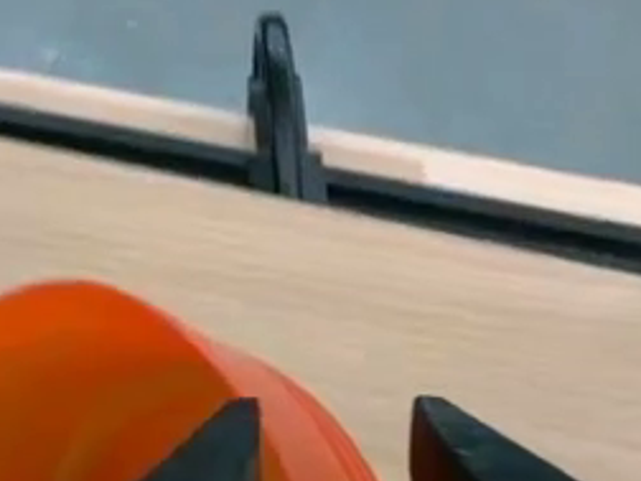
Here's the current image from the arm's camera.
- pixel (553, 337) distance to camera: 256 millimeters
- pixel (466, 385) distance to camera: 245 millimeters
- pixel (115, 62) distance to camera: 1286 millimeters
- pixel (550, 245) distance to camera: 320 millimeters
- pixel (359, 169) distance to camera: 331 millimeters
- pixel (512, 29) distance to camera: 1379 millimeters
